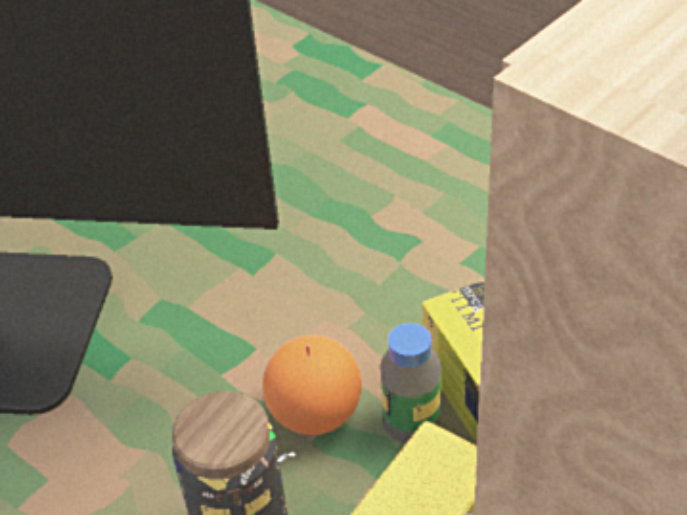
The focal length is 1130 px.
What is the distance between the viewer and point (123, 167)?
2.618 ft

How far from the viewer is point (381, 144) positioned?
1099mm

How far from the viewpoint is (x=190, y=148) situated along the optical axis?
0.778 m

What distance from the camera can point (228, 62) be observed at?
28.49 inches

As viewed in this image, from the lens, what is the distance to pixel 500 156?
31.4cm

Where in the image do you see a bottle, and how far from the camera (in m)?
(410,381), 0.796 m

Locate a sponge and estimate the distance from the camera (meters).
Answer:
(414, 498), 0.763 meters

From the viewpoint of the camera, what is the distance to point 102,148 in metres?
0.788

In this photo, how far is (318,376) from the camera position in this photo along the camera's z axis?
0.811 m

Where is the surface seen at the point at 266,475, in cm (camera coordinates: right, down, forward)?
(-4.8, 13.7, 71.2)

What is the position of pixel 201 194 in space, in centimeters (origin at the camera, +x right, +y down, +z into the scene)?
(-10.0, -4.5, 80.7)

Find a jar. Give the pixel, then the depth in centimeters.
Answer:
(230,481), 69.7 centimeters

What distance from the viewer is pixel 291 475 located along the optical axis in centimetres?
82.9
